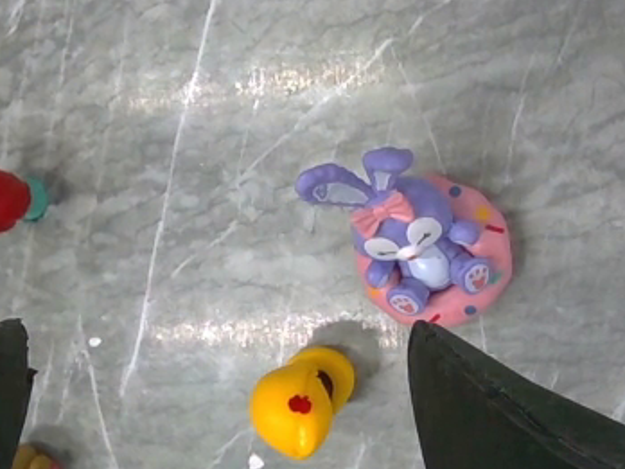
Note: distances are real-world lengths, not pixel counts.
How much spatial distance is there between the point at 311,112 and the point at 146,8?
0.317ft

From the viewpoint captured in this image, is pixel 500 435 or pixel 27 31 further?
pixel 27 31

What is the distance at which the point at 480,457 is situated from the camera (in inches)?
4.14

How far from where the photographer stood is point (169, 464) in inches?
14.42

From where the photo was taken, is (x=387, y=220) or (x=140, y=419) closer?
(x=387, y=220)

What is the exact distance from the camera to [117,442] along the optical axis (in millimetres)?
376

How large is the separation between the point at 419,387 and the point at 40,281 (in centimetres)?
29.0

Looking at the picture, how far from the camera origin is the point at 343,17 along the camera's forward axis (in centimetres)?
30.2

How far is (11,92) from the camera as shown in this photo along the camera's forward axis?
363mm

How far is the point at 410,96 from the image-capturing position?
0.299 m

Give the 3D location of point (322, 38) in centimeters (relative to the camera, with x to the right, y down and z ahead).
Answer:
(0.4, -8.4, 30.7)

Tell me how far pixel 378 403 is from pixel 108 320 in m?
0.147

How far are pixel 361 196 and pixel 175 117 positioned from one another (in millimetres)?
124

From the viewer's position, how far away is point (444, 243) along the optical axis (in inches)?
10.94

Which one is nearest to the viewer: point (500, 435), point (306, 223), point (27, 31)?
point (500, 435)

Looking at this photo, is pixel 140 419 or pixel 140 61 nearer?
pixel 140 61

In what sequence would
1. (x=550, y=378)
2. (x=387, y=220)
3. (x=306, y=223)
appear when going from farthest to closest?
(x=306, y=223), (x=550, y=378), (x=387, y=220)

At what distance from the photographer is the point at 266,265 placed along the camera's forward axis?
13.03 inches

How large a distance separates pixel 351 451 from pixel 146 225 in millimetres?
148

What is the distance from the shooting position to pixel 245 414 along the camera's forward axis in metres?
0.347

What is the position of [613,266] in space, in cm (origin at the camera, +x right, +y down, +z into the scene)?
(11.6, 1.3, 28.5)

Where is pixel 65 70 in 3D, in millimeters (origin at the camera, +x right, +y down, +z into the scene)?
(-126, -83, 351)

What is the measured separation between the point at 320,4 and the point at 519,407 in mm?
241
